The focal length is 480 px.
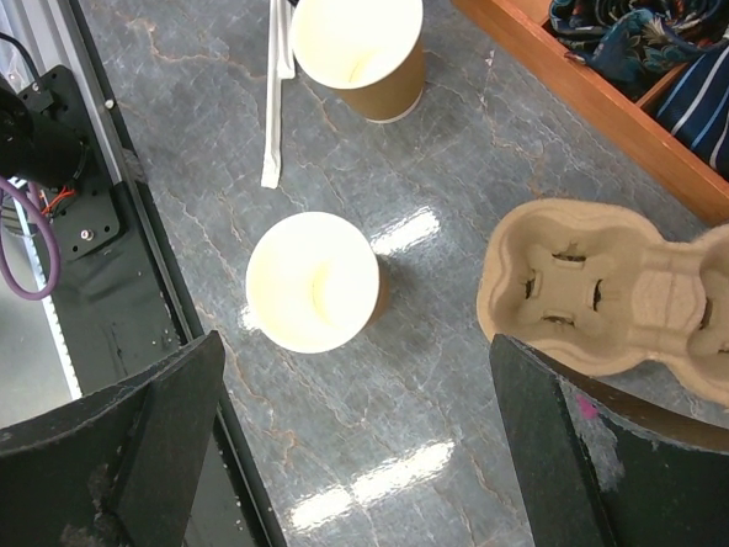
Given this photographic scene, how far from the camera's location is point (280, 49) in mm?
424

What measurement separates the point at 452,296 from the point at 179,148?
28.8 centimetres

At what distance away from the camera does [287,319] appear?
13.10 inches

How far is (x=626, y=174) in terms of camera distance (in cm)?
34.5

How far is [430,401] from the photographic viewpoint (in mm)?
364

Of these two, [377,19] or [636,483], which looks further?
[377,19]

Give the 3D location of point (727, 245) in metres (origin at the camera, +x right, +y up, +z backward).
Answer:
(0.212, 0.016, -0.280)

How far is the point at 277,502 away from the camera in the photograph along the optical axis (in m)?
0.387

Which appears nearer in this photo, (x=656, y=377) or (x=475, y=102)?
(x=656, y=377)

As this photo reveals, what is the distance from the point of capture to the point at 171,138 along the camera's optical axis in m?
0.454

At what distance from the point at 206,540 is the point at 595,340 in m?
0.347

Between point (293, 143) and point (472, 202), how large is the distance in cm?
16.2

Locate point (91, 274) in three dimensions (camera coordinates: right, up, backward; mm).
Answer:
(-262, -1, -458)

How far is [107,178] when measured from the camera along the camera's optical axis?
46.0cm

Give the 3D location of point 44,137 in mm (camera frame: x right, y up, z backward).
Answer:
(-280, 119, -418)

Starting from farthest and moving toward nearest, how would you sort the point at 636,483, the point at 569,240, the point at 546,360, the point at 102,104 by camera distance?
the point at 102,104
the point at 569,240
the point at 546,360
the point at 636,483

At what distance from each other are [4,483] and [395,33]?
0.325 metres

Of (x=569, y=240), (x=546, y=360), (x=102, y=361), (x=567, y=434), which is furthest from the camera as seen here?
(x=102, y=361)

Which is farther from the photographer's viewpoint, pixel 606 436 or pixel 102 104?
pixel 102 104

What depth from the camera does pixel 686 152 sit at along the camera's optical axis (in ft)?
0.963

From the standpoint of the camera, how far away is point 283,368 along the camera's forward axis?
398mm

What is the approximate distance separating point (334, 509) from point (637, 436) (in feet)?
1.138

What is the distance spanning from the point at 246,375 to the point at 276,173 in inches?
6.87
